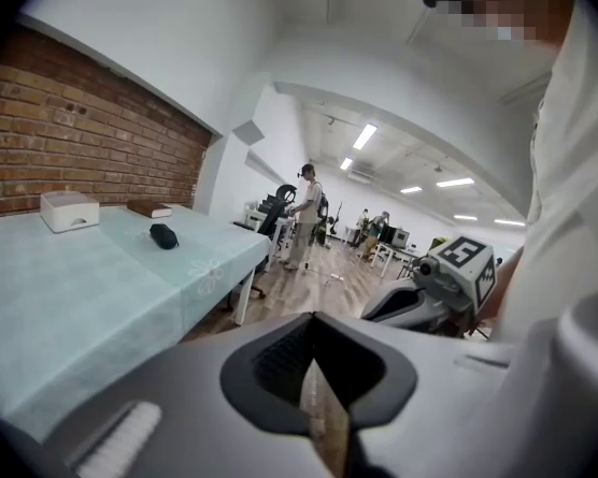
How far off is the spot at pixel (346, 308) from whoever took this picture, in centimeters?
187.0 cm.

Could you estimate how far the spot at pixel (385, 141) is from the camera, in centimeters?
321.2 cm.

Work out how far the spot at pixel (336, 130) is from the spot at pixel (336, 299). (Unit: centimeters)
391.7 cm.

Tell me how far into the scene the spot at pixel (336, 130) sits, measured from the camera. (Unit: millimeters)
3610 mm.

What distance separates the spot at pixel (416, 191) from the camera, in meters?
4.608 m.

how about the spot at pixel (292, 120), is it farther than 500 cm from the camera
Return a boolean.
False

